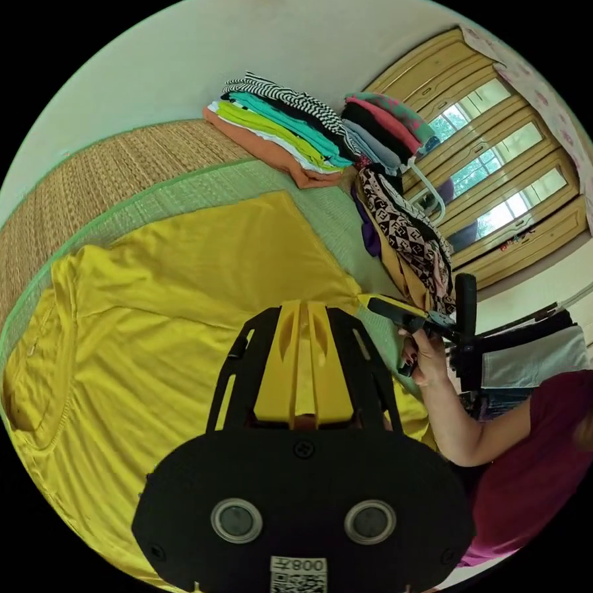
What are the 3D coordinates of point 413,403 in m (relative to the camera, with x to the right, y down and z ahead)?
(0.276, 0.249, 0.338)

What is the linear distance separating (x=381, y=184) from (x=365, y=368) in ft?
2.247

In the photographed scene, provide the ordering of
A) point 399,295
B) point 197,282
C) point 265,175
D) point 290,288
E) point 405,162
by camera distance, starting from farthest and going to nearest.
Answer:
point 405,162 → point 399,295 → point 265,175 → point 290,288 → point 197,282

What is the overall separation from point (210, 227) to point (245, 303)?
0.140 m

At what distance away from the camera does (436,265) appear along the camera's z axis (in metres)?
0.512

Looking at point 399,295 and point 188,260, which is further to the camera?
point 399,295

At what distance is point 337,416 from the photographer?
0.058m

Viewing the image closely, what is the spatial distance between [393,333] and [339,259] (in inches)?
9.24

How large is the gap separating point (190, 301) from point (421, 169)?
1663mm

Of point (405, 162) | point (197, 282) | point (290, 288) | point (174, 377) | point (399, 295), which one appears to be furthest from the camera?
point (405, 162)

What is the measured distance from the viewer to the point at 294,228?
14.63 inches

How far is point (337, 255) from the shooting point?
0.417 meters

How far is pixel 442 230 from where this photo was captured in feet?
4.102

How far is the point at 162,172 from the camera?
265mm

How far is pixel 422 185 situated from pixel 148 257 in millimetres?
1642

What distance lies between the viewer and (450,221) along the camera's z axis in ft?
3.791

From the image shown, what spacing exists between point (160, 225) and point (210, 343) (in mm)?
194

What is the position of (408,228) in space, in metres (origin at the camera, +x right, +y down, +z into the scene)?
(0.323, -0.205, 0.465)

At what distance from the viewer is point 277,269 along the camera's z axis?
311mm

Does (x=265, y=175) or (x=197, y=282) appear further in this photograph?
(x=265, y=175)

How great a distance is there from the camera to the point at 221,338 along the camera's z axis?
0.720 feet

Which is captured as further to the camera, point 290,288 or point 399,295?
point 399,295

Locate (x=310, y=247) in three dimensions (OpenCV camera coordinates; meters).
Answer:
(0.027, -0.100, 0.371)
